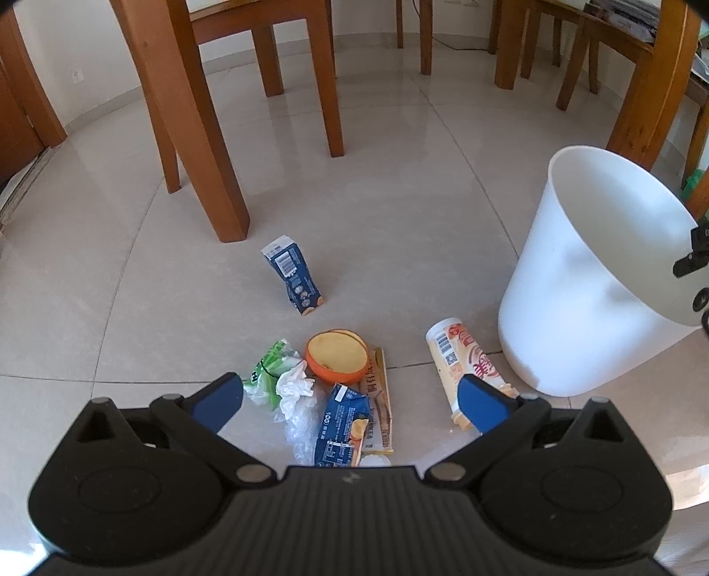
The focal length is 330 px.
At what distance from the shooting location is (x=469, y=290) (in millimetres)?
484

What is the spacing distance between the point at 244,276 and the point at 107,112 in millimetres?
1529

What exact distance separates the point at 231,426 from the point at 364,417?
0.174 m

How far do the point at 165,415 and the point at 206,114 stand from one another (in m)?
0.434

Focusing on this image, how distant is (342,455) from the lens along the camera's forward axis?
1.098 ft

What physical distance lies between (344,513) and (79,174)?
1.301 meters

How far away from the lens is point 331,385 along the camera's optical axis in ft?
1.237

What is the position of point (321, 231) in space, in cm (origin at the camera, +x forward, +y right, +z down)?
(56.3, -5.3, -11.6)

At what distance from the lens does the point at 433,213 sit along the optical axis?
57.7 cm

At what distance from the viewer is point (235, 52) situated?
3.783ft

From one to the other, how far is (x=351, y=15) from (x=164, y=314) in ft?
4.783

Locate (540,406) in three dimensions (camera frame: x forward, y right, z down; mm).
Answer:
(85, 56, 32)

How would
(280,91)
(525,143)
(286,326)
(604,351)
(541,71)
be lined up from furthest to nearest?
(541,71) > (280,91) > (525,143) > (286,326) > (604,351)

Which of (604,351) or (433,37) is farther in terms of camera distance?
(433,37)

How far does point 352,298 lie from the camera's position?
0.486m

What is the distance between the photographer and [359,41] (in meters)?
1.192

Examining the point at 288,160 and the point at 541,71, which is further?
the point at 541,71

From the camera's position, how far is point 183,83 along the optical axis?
306 millimetres

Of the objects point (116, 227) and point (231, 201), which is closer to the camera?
point (231, 201)

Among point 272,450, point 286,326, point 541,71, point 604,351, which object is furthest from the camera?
point 541,71

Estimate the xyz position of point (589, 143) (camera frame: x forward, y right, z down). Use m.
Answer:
(0.744, 0.724, -0.479)

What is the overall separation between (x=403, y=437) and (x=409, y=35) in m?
1.573

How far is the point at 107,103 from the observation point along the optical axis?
3.589 feet
